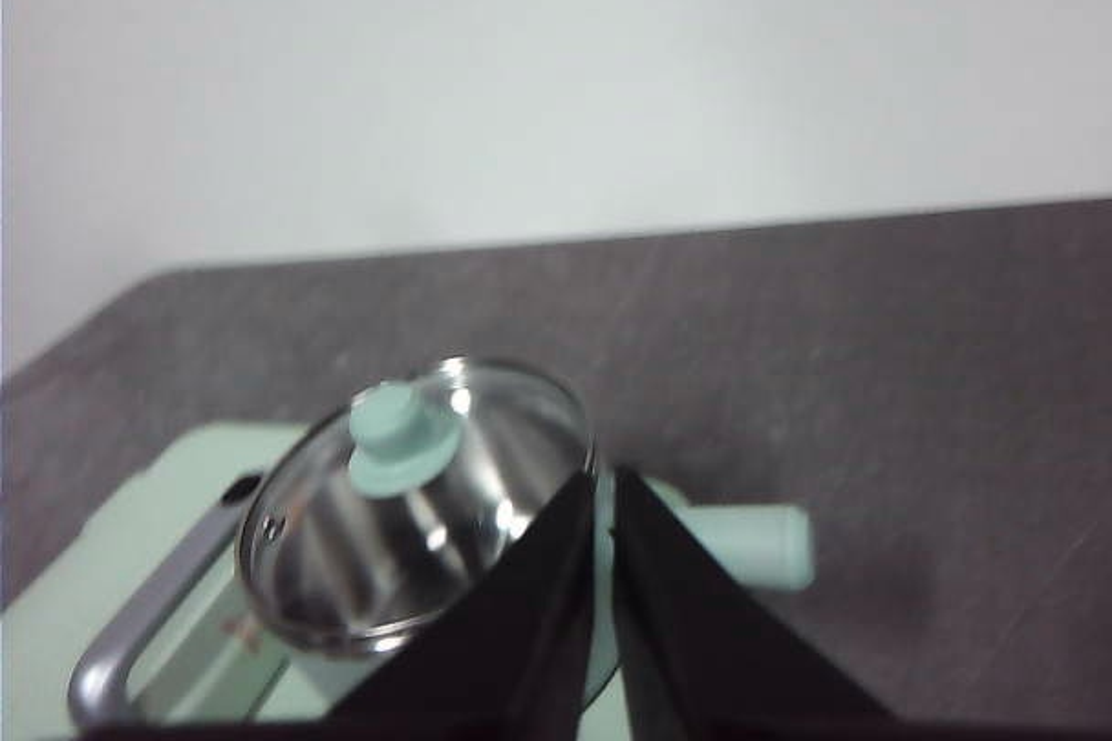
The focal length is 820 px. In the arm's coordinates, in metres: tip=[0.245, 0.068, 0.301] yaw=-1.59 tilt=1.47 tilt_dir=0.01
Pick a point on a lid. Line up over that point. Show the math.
Lid: pixel (425, 504)
Spot straight below the gripper: below the image
Gap right in the image ≈ -0.109 m
Gap up in the image ≈ 0.163 m
Image right, in the arm's axes = (cos(yaw), sin(yaw)) = (cos(-1.59), sin(-1.59)) = (-0.019, -1.000)
Image up, in the arm's axes = (-sin(yaw), cos(yaw)) = (1.000, -0.019)
Move = gap right · image right + gap up · image up = -0.109 · (-0.019, -1.000) + 0.163 · (1.000, -0.019) = (0.165, 0.106) m
Goal = tip + move = (0.245, 0.068) + (0.165, 0.106) = (0.410, 0.174) m
Distance to move = √(0.165² + 0.106²) = 0.196 m
Lined up before moving (within 0.02 m)? 0.196 ≥ 0.02, so no
